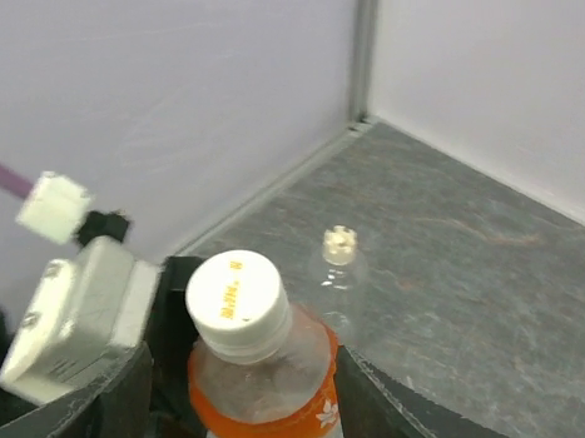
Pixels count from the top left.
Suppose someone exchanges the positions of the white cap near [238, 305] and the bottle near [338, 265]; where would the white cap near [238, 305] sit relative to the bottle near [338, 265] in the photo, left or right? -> right
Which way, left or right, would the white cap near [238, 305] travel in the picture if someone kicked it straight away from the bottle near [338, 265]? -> left
